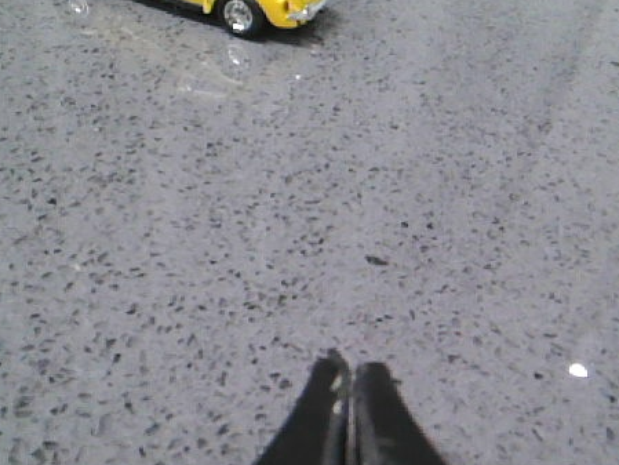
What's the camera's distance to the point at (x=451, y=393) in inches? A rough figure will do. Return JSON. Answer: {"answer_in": 6}
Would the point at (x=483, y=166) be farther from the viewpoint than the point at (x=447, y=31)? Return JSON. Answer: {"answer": false}
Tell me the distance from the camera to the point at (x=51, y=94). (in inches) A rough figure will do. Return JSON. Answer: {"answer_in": 9}
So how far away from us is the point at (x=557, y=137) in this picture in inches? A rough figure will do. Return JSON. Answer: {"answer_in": 9}
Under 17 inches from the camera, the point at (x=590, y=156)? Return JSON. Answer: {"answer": true}
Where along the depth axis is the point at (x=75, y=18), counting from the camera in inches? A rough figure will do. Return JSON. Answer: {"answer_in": 10}
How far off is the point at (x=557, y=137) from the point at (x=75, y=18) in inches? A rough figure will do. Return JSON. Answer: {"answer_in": 7}
